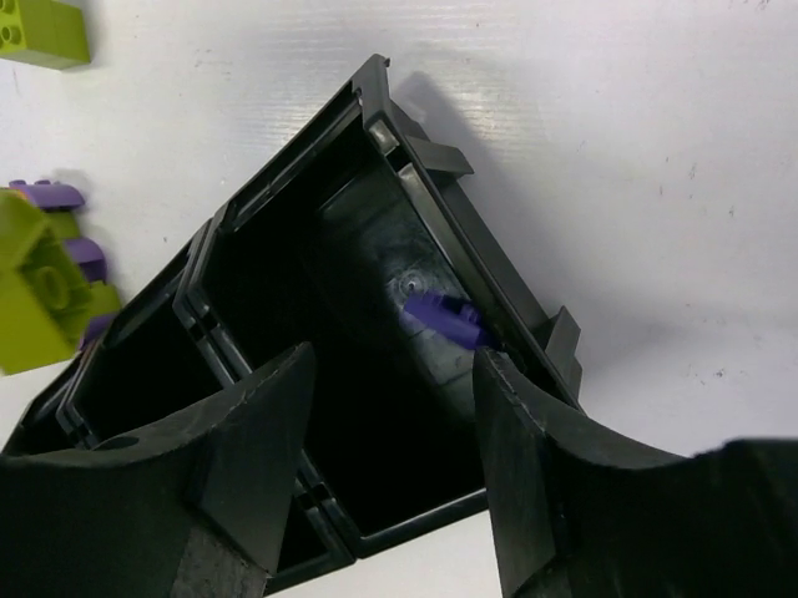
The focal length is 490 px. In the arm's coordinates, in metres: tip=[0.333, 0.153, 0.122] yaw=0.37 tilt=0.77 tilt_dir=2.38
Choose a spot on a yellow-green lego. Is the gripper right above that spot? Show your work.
Yellow-green lego: at (43, 31)
Where the gripper would land: (482, 296)
Gap right in the image ~ -0.253 m
Gap up in the image ~ 0.145 m
Image right, in the arm's axes = (cos(yaw), sin(yaw)) = (cos(0.37), sin(0.37)) = (0.932, 0.362)
Image up, in the arm's axes = (-sin(yaw), cos(yaw)) = (-0.362, 0.932)
Move = gap right * image right + gap up * image up = -0.253 * (0.932, 0.362) + 0.145 * (-0.362, 0.932) = (-0.288, 0.044) m
Target = tip + move = (0.333, 0.153) + (-0.288, 0.044) = (0.045, 0.197) m
Distance to move = sqrt((-0.288)**2 + 0.044**2) = 0.291 m
Lined up (within 0.02 m)? 0.291 >= 0.02, so no
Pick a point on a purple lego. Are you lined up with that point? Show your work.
Purple lego: at (461, 324)
Where the gripper would land: (482, 296)
Gap right in the image ~ 0.012 m, after correcting for the viewing angle (in raw pixels, the point is left of the landing spot)
Gap up in the image ~ 0.003 m
Image right, in the arm's axes = (cos(yaw), sin(yaw)) = (cos(0.37), sin(0.37)) = (0.932, 0.362)
Image up, in the arm's axes = (-sin(yaw), cos(yaw)) = (-0.362, 0.932)
Move = gap right * image right + gap up * image up = 0.012 * (0.932, 0.362) + 0.003 * (-0.362, 0.932) = (0.010, 0.007) m
Target = tip + move = (0.333, 0.153) + (0.010, 0.007) = (0.343, 0.160) m
Distance to move = sqrt(0.010**2 + 0.007**2) = 0.012 m
Lined up (within 0.02 m)? 0.012 < 0.02, so yes
